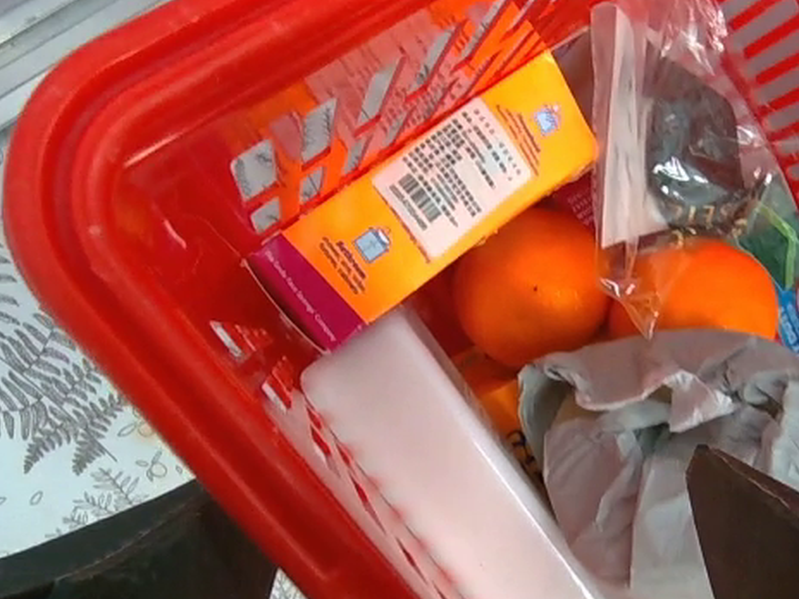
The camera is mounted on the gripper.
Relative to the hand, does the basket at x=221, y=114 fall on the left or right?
Left.
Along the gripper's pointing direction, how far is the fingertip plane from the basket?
Approximately 1.4 centimetres.
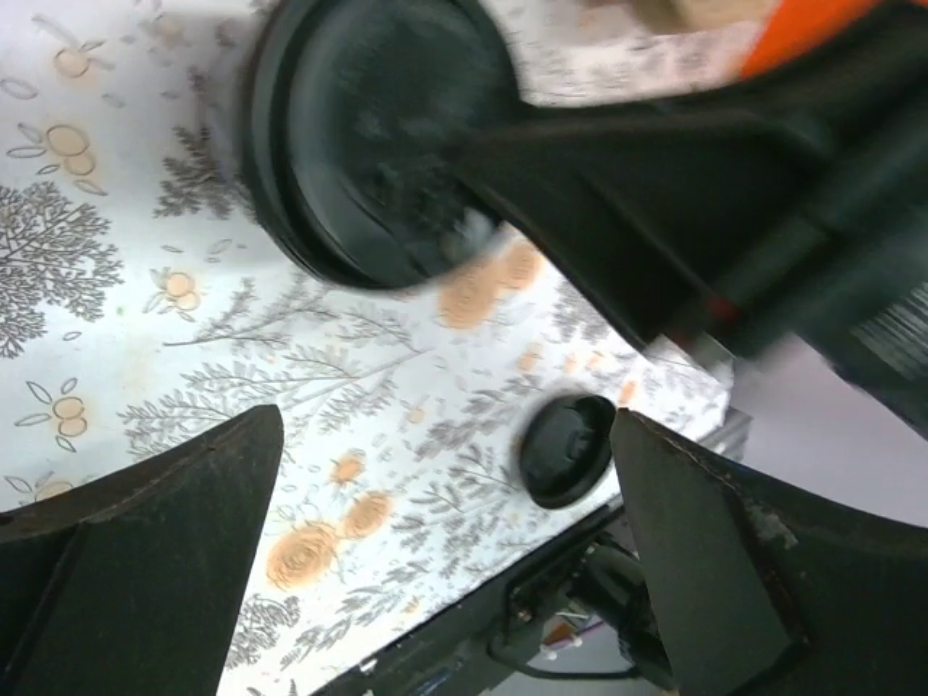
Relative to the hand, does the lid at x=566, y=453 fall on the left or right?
Right.
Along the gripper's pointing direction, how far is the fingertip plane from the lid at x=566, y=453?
Approximately 13.4 centimetres.
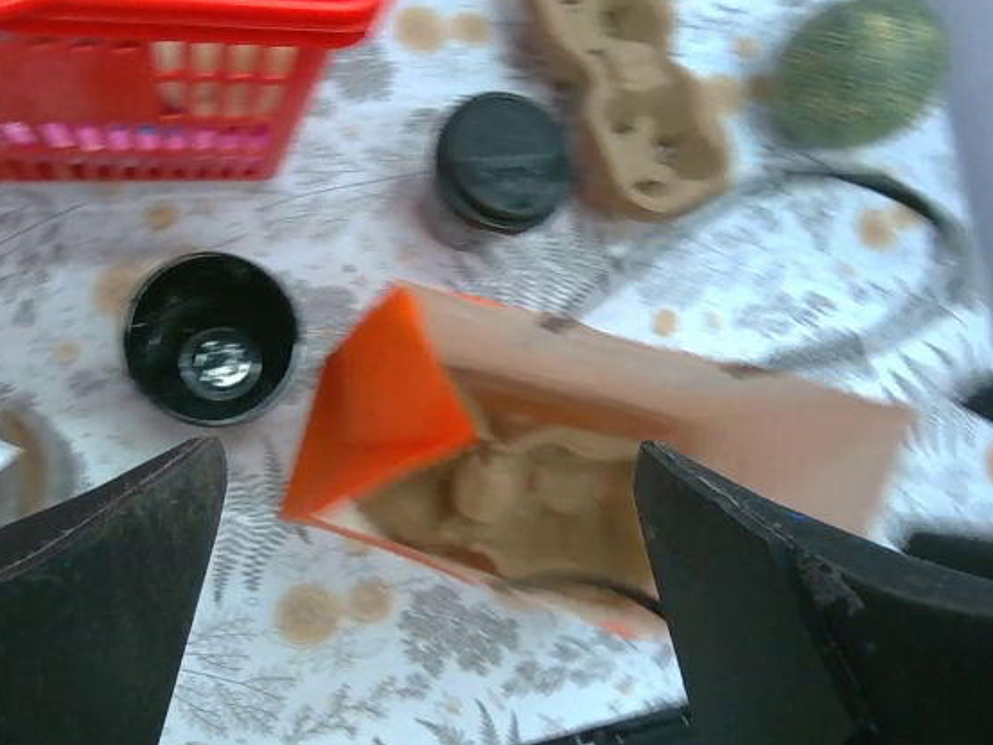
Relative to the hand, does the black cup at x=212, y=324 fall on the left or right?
Left.
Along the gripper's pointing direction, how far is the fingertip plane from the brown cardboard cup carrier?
Approximately 14.4 centimetres.
